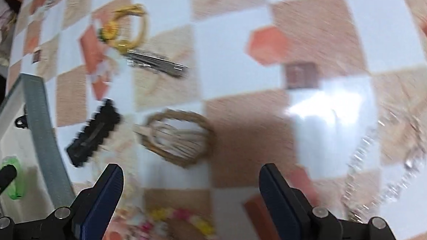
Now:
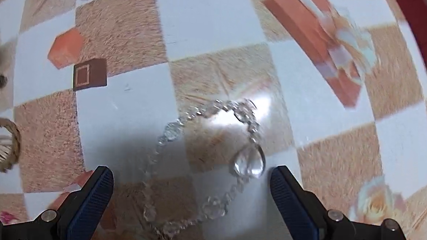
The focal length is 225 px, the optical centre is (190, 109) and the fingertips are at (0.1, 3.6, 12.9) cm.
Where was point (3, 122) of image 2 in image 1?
[189, 116]
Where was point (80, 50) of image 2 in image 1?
[285, 51]
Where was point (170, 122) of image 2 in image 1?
[371, 125]
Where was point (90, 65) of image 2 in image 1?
[303, 68]
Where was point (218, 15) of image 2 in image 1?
[397, 36]
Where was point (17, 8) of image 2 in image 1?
out of view
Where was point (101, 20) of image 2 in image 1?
[301, 23]
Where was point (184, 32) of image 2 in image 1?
[377, 48]
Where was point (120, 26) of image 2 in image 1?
[323, 32]
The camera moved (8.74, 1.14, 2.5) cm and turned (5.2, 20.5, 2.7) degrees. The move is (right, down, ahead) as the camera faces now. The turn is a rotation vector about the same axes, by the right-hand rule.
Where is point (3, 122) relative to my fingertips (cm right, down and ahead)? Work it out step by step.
Match in image 1: (189, 116)
Lens distortion: too large to triangulate
Depth by eye ≈ 13.5 cm
Right of the camera ≈ -15.1 cm
Down from the camera ≈ 1.0 cm
Offset = (right, down, depth) − fingertips = (-15.1, 1.0, 13.5) − (0.1, 3.6, 12.9) = (-15.2, -2.6, 0.6) cm
Would closing now pinch that exact spot? no
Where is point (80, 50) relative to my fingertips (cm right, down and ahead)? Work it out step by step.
Match in image 1: (285, 51)
Lens distortion: too large to triangulate
Depth by eye ≈ 13.9 cm
Right of the camera ≈ -7.6 cm
Down from the camera ≈ -4.1 cm
Offset = (right, down, depth) − fingertips = (-7.6, -4.1, 13.9) − (0.1, 3.6, 12.9) = (-7.7, -7.7, 1.0) cm
Would closing now pinch that exact spot? no
